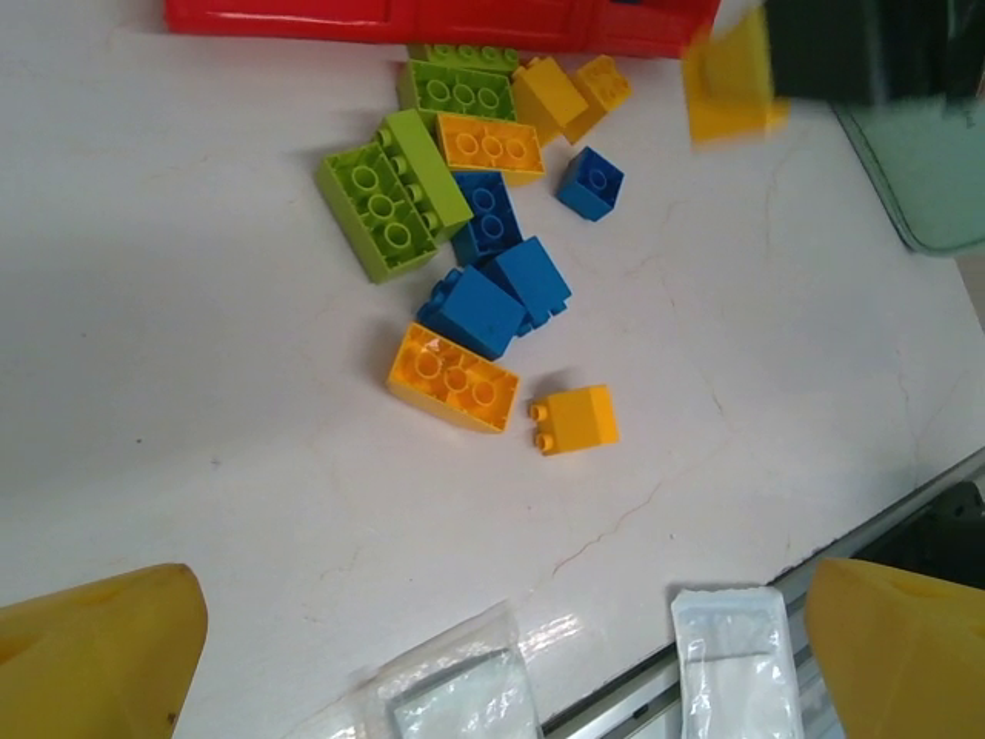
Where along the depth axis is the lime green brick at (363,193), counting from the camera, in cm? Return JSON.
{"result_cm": 29.6}
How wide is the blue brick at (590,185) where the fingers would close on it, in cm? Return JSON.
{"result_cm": 3.6}
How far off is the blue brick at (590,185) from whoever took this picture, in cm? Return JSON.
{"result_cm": 36.8}
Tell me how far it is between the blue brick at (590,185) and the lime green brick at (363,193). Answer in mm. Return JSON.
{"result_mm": 145}
